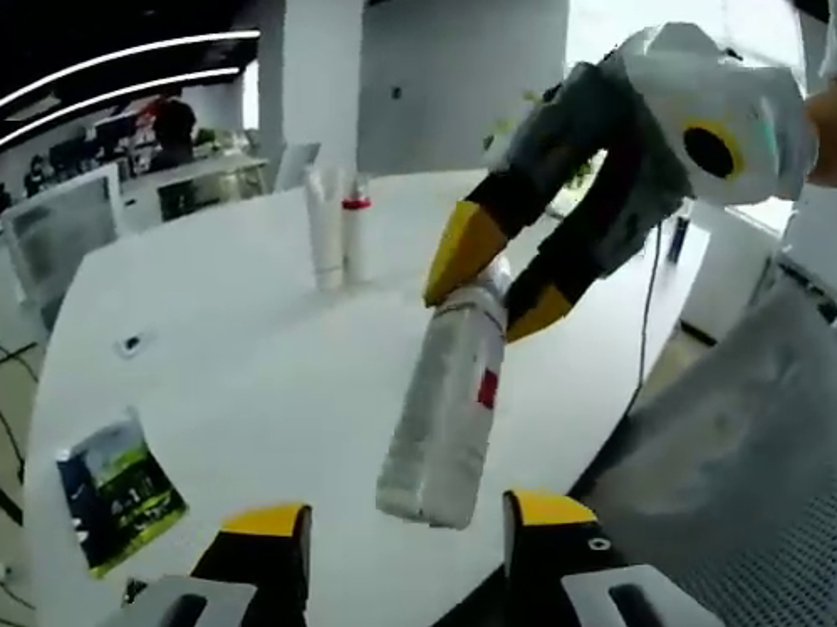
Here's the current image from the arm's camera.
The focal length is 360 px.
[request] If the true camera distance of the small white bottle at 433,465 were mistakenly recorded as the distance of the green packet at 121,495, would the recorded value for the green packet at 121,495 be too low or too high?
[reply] too low
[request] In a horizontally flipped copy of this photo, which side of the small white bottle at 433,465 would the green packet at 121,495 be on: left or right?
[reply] right
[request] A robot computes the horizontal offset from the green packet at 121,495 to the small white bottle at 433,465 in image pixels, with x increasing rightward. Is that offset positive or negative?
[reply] positive
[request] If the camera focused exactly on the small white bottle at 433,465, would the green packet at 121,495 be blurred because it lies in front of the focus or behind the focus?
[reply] behind the focus
